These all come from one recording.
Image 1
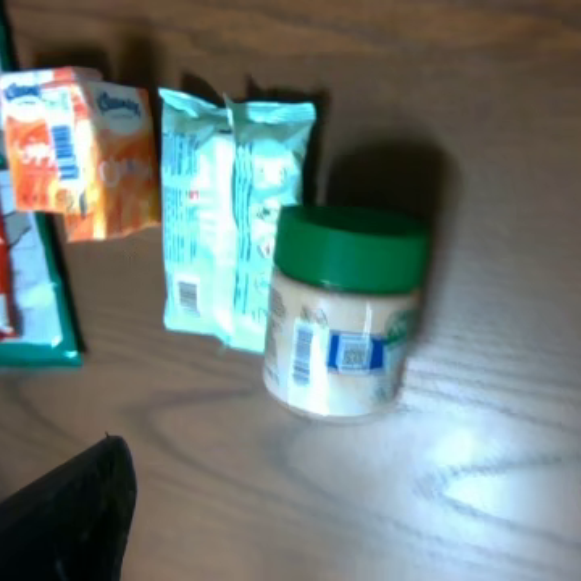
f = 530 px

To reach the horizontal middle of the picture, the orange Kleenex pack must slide right.
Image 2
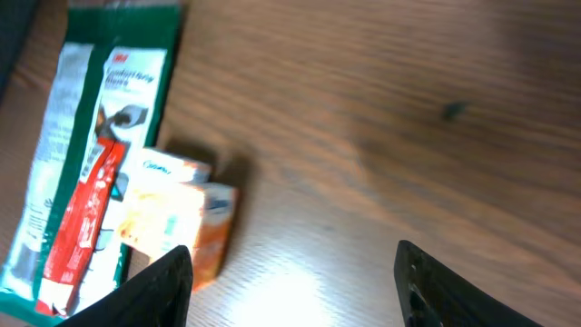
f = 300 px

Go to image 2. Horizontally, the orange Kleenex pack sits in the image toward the left.
